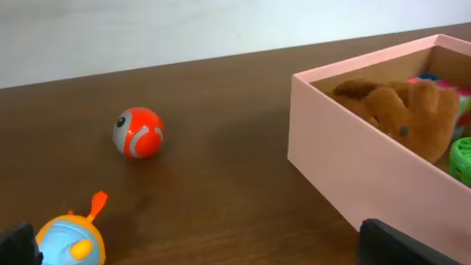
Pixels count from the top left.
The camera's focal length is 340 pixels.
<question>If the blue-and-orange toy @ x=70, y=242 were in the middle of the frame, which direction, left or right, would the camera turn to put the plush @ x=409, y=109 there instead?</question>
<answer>right</answer>
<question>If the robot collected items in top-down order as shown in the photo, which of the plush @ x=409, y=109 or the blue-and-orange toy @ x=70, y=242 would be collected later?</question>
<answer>the blue-and-orange toy</answer>
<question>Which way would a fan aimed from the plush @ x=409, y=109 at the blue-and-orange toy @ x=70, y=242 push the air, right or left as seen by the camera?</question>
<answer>left</answer>
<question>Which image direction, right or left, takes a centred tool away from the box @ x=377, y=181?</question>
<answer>left</answer>
